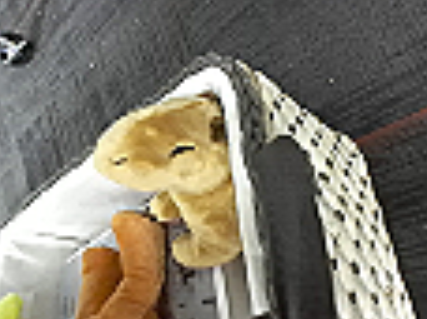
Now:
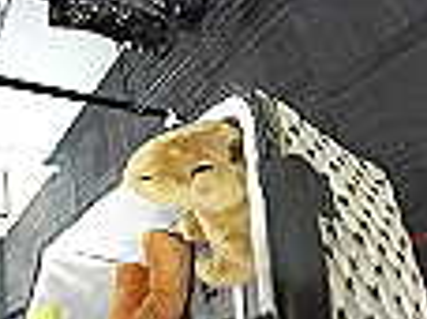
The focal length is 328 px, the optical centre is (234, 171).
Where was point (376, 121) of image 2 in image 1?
[232, 11]
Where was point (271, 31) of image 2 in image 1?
out of view
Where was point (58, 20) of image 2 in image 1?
out of view
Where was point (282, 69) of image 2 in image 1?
out of view
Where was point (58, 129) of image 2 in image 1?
out of view
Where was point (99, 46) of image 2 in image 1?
out of view
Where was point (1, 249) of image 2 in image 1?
out of view
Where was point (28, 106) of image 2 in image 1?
out of view
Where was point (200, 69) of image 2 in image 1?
out of view
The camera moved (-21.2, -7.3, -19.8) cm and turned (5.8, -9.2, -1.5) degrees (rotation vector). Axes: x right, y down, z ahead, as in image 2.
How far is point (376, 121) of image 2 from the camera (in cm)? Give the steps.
In image 1: (232, 11)
Lens distortion: small
With the camera's turn undone = (232, 11) rotated by (-5.8, 9.2, 1.5) degrees = (288, 49)
Disparity in x = 288 - 376 = -88 px
Pixels from centre = 288 - 234 = 54 px
Depth = (focal length × move right - pixels from centre × move ahead) / disparity = (328 × (-21.2) - 54 × (-19.8)) / (-88) = (-6953.6 - (-1069.2)) / (-88) = -5884.4 / (-88) = 66.9 cm
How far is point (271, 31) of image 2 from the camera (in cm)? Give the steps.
In image 1: out of view, so can't triangulate
Depth by eye ≈ 86.7 cm
